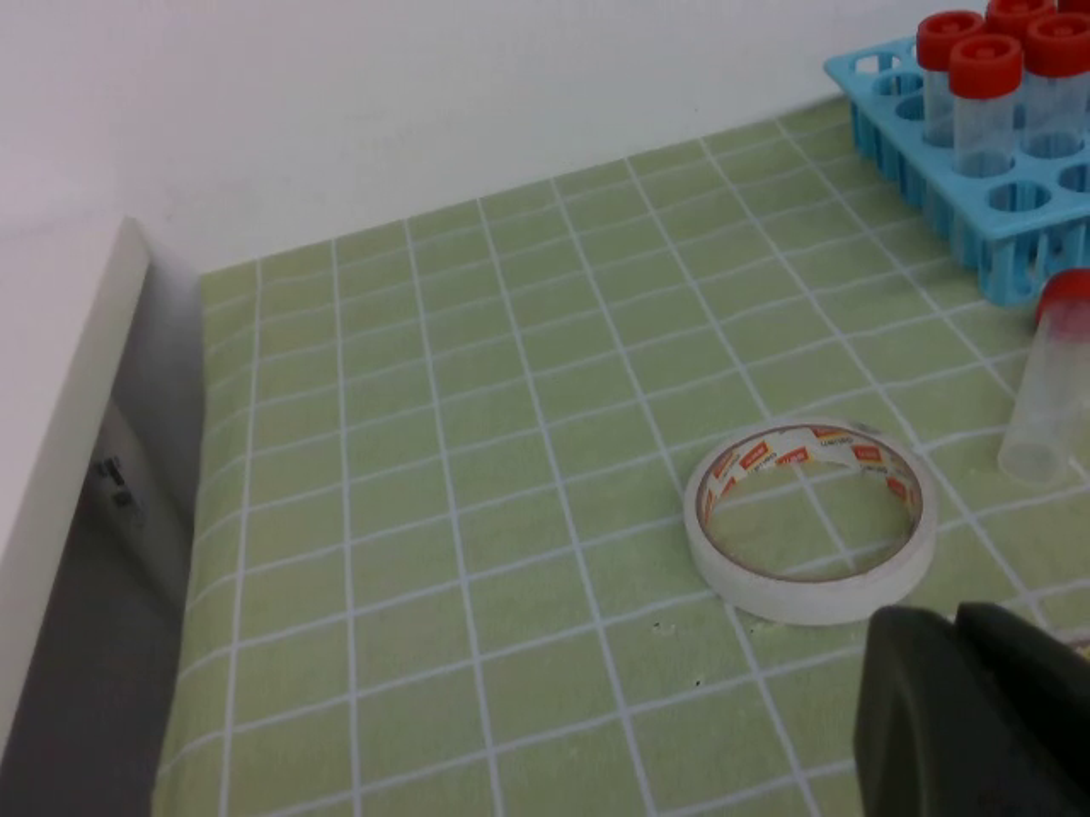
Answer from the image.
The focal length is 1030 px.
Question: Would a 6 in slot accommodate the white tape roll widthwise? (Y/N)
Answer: Y

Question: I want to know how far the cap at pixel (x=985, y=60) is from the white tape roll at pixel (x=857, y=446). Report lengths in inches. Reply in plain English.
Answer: In the real scene, the cap at pixel (x=985, y=60) and the white tape roll at pixel (x=857, y=446) are separated by 7.3 in, point to point.

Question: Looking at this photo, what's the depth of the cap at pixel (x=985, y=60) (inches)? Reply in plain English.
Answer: Measured from the camera, the cap at pixel (x=985, y=60) is 18.3 in away.

